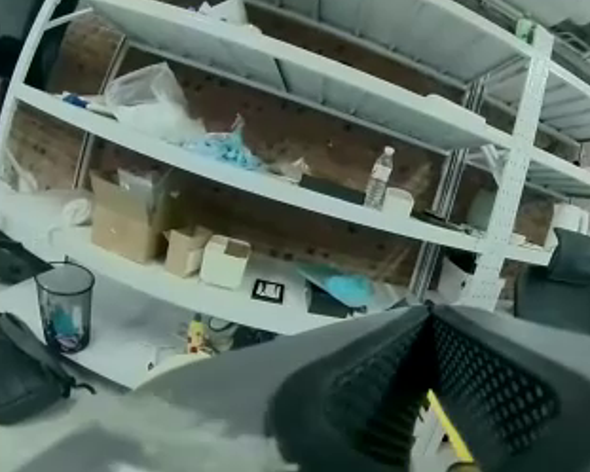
When you look at this picture and think about how far things are from the camera, which would you say is nearer, the spot at (363, 173) or the spot at (389, 211)? Answer: The spot at (389, 211).
depth from camera for the spot at (424, 0) Answer: About 67.7 cm.
Which is farther away in this picture, the spot at (564, 273) or the spot at (268, 0)? Answer: The spot at (268, 0).
For this image, determine the depth of the spot at (479, 127). Answer: About 76.2 cm.
The spot at (479, 127) and the spot at (564, 273): distance? Answer: About 56.0 cm.
Give me the direct distance from the spot at (389, 211) to the spot at (424, 0). Answer: About 74.8 cm.
In this image, is the spot at (293, 6) over 79 cm away from the camera? (yes/no) Answer: Yes.
